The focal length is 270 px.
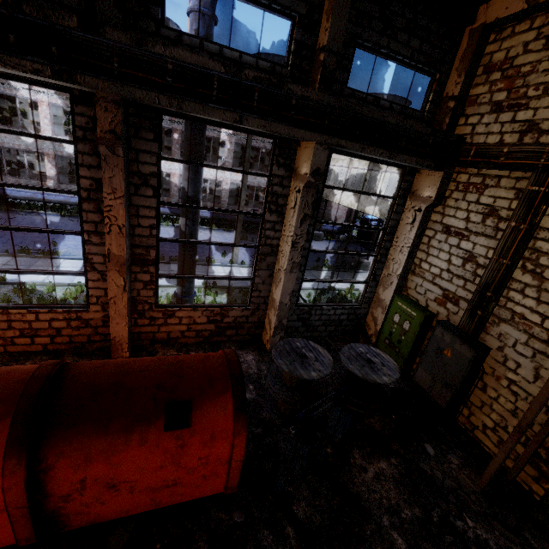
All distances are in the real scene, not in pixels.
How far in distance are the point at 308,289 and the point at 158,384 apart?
469 inches

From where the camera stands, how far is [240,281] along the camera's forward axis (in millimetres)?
15203

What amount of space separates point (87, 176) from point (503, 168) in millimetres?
10076

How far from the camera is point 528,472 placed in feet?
20.7

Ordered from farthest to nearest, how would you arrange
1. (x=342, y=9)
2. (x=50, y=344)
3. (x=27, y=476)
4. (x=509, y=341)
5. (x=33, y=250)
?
(x=33, y=250)
(x=50, y=344)
(x=509, y=341)
(x=342, y=9)
(x=27, y=476)

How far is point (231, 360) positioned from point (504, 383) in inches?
268

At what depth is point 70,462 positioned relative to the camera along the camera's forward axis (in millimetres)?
3818

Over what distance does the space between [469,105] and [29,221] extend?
24.2 metres

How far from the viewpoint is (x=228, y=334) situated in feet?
30.2

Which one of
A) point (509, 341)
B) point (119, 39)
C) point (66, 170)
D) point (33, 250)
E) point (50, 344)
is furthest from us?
point (66, 170)

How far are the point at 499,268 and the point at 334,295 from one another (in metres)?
8.20

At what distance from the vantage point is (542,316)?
6.16m

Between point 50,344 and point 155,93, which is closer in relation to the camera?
point 155,93

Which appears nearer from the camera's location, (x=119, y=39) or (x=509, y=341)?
(x=119, y=39)

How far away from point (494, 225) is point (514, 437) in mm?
4915

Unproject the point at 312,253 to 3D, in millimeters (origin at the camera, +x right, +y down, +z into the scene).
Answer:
(3214, -1769, 23109)

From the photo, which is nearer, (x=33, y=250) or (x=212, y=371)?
(x=212, y=371)

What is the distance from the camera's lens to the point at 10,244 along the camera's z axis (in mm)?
14422

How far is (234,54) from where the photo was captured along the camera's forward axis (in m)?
6.20

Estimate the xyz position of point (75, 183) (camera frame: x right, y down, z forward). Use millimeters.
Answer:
(-19765, -9054, 27203)

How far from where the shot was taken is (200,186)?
809 cm

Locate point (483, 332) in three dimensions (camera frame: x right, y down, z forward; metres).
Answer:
(5.56, 1.54, 7.30)

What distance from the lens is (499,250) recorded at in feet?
22.8
